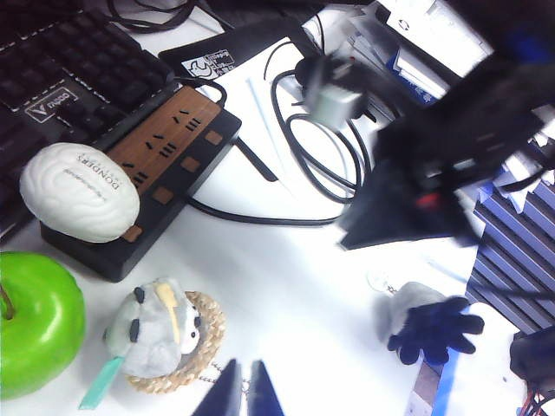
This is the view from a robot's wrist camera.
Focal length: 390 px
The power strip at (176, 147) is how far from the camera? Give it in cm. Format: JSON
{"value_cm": 35.3}
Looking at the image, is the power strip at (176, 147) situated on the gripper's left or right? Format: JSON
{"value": "left"}
